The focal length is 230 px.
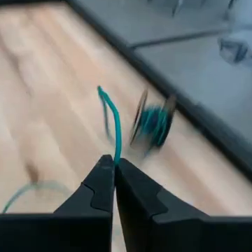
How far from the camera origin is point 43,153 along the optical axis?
0.249 m

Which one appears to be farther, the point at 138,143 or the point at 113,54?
the point at 113,54

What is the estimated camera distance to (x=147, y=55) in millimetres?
2001

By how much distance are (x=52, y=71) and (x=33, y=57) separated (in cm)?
5.3

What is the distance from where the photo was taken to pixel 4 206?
0.656ft

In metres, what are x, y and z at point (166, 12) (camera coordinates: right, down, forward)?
(0.465, -1.344, 2.760)

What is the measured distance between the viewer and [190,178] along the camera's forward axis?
27.5cm

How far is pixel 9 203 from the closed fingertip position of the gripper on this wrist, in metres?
0.152

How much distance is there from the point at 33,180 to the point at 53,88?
5.96 inches

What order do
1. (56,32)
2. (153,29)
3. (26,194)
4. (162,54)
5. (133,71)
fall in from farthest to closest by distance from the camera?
(153,29) → (162,54) → (56,32) → (133,71) → (26,194)

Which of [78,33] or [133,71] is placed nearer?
[133,71]

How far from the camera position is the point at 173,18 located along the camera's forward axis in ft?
8.759

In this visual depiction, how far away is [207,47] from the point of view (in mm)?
2346

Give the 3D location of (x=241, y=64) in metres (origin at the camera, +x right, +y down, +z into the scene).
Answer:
(1.050, -0.569, 2.239)

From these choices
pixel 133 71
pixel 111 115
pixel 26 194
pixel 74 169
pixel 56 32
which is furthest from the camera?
pixel 56 32

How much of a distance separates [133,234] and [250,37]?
3135mm

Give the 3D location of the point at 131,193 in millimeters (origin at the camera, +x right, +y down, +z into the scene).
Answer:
(2, 22, 76)

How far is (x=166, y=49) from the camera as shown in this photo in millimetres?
2151

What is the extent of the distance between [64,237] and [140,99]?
322 mm

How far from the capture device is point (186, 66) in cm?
201.2

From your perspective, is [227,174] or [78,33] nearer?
[227,174]

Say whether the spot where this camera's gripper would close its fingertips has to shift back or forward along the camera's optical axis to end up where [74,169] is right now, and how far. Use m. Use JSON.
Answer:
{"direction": "forward", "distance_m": 0.135}

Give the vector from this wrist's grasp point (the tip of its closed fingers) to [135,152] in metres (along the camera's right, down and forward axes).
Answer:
(0.016, 0.013, 0.172)

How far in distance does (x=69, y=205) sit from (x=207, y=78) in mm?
2044

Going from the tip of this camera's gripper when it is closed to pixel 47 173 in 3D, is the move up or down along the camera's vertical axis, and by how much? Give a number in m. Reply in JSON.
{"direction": "down", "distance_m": 0.032}

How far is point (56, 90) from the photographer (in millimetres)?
323

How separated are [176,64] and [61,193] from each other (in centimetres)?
192.2
